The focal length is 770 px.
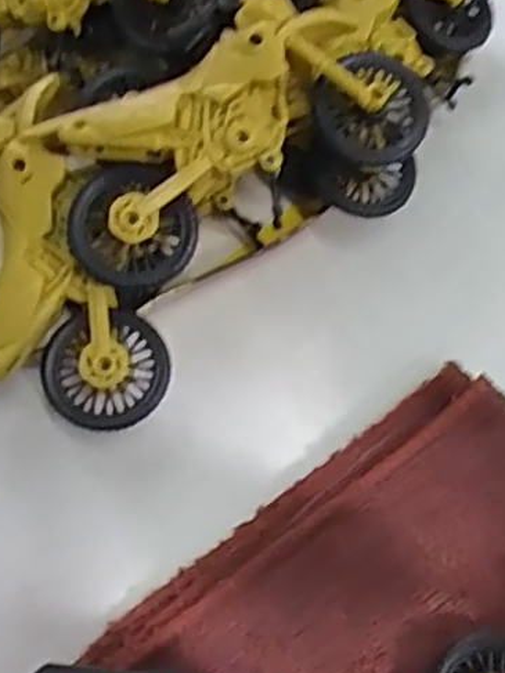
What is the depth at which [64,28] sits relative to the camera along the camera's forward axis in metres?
0.266

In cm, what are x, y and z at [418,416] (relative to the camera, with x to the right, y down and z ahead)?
(5.5, 2.6, 25.3)

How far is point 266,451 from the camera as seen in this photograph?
26.2cm

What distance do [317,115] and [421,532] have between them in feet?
0.453

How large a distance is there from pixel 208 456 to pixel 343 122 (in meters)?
0.119

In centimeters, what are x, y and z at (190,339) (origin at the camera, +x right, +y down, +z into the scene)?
(-2.1, 0.1, 27.5)

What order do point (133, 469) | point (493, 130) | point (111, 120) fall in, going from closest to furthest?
point (111, 120)
point (133, 469)
point (493, 130)

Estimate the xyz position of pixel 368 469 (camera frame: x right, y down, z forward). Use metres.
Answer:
(0.038, 0.043, 0.249)

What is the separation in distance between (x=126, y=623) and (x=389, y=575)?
80mm

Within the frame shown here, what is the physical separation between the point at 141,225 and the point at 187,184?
0.019 meters

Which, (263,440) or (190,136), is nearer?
(190,136)

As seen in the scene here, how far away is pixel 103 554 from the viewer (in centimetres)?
25.1

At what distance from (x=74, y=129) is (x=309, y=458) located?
12.8cm

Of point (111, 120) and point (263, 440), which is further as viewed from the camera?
point (263, 440)

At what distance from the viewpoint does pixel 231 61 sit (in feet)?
0.780

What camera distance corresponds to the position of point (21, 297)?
23.7 centimetres

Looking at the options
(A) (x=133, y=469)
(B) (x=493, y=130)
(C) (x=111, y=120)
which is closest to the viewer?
(C) (x=111, y=120)

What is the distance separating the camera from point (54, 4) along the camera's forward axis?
0.855 feet

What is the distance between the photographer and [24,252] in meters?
0.242

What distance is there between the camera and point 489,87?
31.1 cm

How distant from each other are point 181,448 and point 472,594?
0.103 m

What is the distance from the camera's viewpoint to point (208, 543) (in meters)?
0.251
